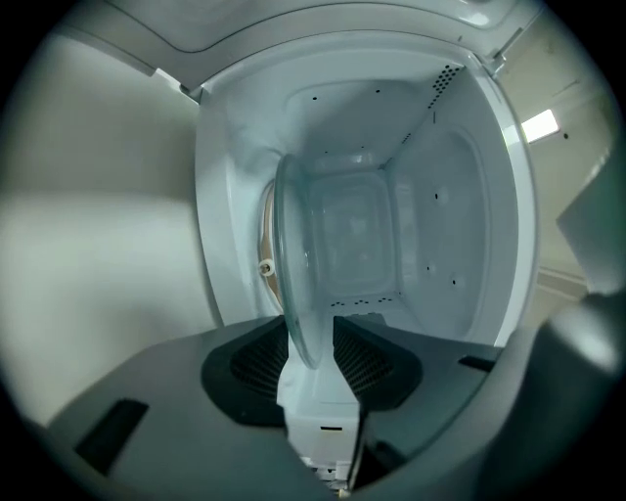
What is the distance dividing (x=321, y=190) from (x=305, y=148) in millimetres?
118

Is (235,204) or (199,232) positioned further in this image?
(199,232)

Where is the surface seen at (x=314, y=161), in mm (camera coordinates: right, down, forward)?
(5, -160, 250)

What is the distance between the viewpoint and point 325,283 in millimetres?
336

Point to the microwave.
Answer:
(449,245)

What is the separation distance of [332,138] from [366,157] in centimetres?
8.8

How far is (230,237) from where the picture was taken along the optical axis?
0.272ft

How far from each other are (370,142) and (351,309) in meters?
0.31

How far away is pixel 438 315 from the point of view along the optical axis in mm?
153

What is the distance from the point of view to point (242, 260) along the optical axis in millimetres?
89

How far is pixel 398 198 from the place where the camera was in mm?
254

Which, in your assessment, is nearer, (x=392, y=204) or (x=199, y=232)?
(x=199, y=232)

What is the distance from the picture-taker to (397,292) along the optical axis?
28.9 centimetres

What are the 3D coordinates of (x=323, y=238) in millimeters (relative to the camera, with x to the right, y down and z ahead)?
(26, -24, 333)

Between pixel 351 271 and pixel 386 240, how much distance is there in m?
0.11

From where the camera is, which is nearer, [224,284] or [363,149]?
[224,284]

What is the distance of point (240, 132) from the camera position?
0.276 ft

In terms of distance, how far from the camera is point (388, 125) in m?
0.14
